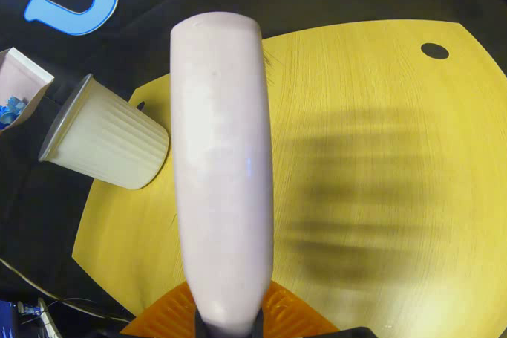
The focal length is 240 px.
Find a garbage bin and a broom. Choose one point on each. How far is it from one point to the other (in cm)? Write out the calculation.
Garbage bin: pixel (106, 135), depth ≈ 41.0 cm
Broom: pixel (221, 169), depth ≈ 8.9 cm
Difference across the image ≈ 24.2 cm
Depth difference = 41.0 - 8.9 = 32.1 cm
Total distance = sqrt(difference across the image^2 + depth difference^2) = sqrt(24.2^2 + 32.1^2) = 40.2 cm
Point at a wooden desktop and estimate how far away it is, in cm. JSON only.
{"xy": [414, 206], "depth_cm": 20.9}
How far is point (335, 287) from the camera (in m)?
0.23
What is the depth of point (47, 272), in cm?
76.1
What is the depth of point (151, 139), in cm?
48.2
